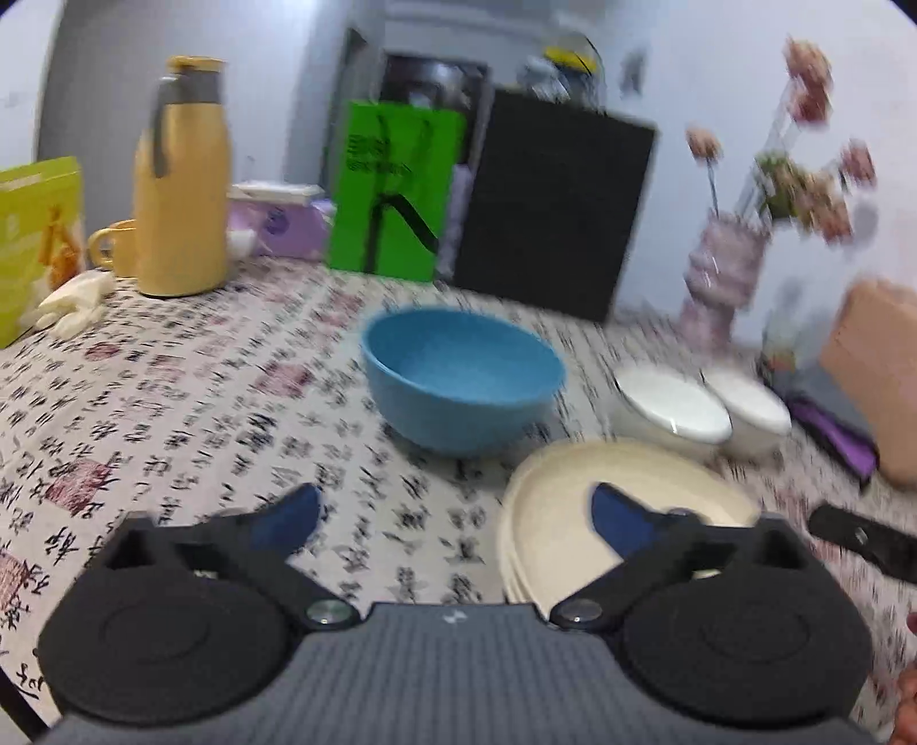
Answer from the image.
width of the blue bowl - 125 millimetres
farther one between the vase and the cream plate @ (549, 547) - the vase
